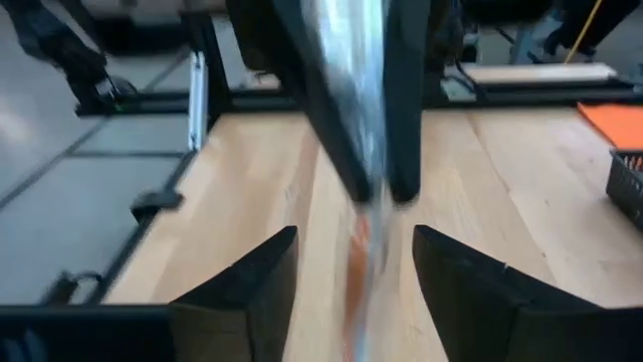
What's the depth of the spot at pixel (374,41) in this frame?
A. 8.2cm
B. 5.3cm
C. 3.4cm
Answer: A
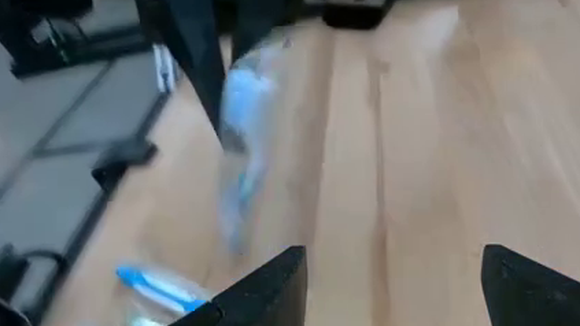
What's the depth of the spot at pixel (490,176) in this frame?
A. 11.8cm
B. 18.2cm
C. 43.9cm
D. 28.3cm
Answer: D
